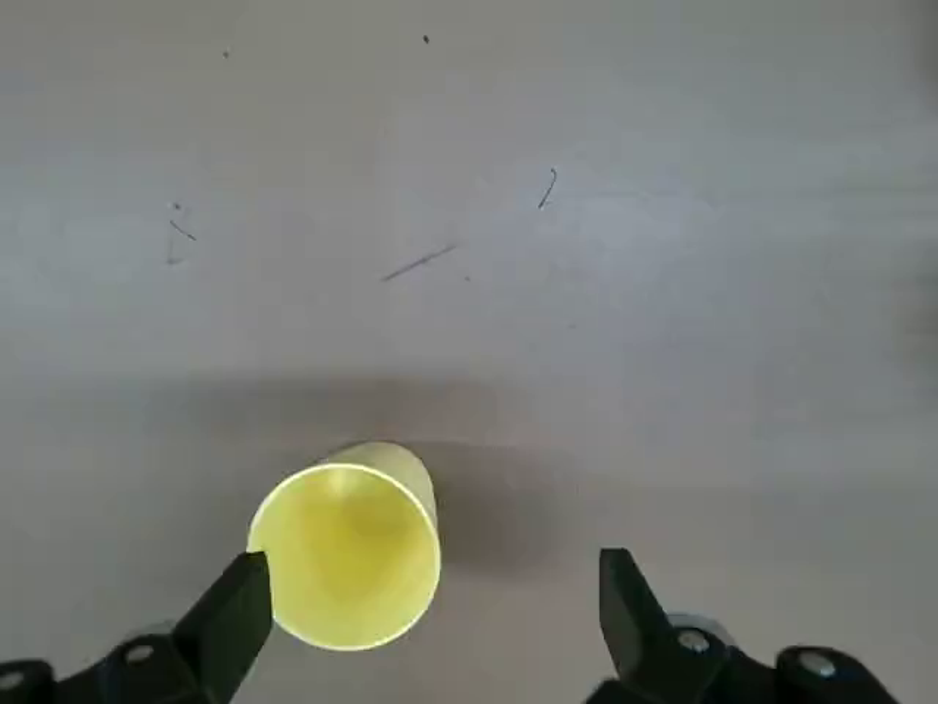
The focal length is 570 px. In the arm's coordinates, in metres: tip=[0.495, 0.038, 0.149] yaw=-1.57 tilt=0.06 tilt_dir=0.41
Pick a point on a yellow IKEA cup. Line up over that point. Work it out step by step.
Yellow IKEA cup: at (343, 528)
Spot straight below the gripper: (462, 442)
Gap right in the image ≈ -0.060 m
Gap up in the image ≈ -0.041 m
Image right, in the arm's axes = (cos(yaw), sin(yaw)) = (cos(-1.57), sin(-1.57)) = (0.001, -1.000)
Image up, in the arm's axes = (-sin(yaw), cos(yaw)) = (1.000, 0.001)
Move = gap right × image right + gap up × image up = -0.060 × (0.001, -1.000) + (-0.041) × (1.000, 0.001) = (-0.041, 0.060) m
Target = tip + move = (0.495, 0.038) + (-0.041, 0.060) = (0.454, 0.098) m
Length of the move = √((-0.041)² + 0.060²) = 0.073 m
Lined up before the move (within 0.02 m)? 0.073 ≥ 0.02, so no
